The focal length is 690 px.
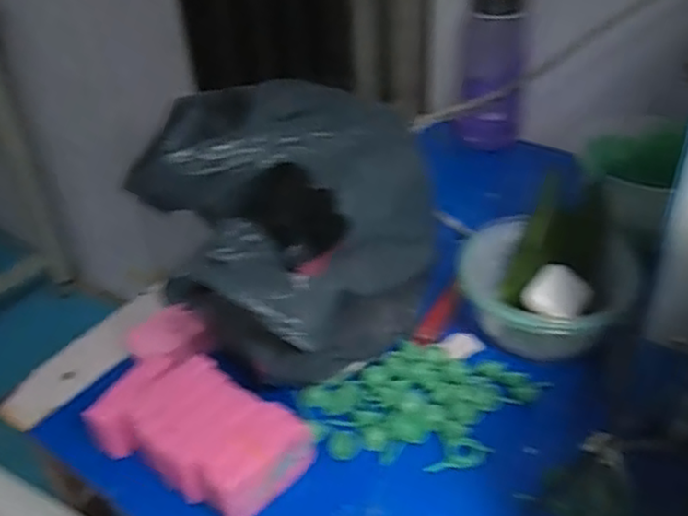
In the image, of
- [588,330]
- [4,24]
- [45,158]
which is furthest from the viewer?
[45,158]

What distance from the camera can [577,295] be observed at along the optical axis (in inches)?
22.23

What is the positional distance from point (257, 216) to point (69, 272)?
1254 millimetres

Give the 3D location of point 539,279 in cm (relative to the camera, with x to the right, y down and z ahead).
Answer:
(16.2, 1.8, 57.2)

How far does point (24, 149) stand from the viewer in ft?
5.288

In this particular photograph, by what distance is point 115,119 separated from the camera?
154.7 centimetres

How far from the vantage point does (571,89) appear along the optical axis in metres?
0.811

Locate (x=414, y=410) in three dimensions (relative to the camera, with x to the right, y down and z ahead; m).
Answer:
(0.053, 0.113, 0.513)

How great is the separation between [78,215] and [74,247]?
95 mm

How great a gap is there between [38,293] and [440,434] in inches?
58.90

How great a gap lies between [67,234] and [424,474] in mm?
1438

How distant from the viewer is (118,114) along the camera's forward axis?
1545 mm

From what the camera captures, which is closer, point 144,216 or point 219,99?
point 219,99

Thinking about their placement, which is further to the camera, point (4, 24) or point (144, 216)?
point (144, 216)

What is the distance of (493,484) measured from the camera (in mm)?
467

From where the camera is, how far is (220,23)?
1720 mm

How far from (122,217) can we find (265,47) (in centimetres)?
60.4

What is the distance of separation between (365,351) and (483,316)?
10.2 cm

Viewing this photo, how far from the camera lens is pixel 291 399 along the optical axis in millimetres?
521

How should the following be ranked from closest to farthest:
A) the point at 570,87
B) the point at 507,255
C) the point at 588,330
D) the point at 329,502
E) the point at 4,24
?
the point at 329,502
the point at 588,330
the point at 507,255
the point at 570,87
the point at 4,24

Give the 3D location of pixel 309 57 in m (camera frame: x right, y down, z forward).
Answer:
(-0.101, -0.578, 1.989)

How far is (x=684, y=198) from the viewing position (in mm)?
381

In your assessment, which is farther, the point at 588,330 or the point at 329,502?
the point at 588,330
